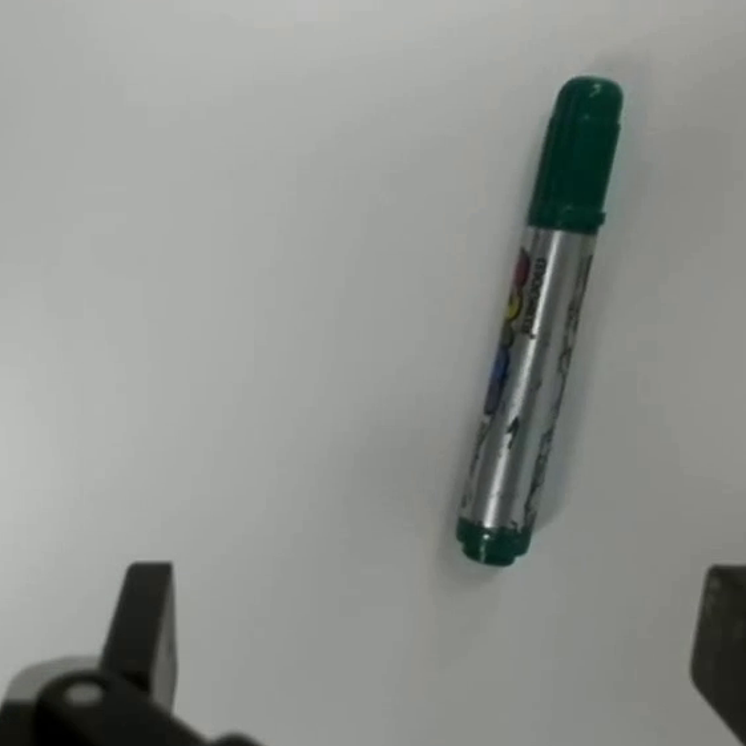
From this photo, how wide is the marker at (564, 217)?
1.7cm
Looking at the picture, what's the actual width of the green cap at (576, 164)?
1.6cm
Tell me the actual length of the marker at (564, 217).
(1) 7.9cm
(2) 11.9cm
(2) 11.9cm
Give me the depth of the marker at (564, 217).
(1) 23.0cm
(2) 128.0cm
(3) 72.2cm
(4) 40.7cm
(1) 23.0cm
I'd like the real length of the green cap at (576, 164), please.
(1) 9.1cm
(2) 3.4cm
(3) 5.6cm
(2) 3.4cm
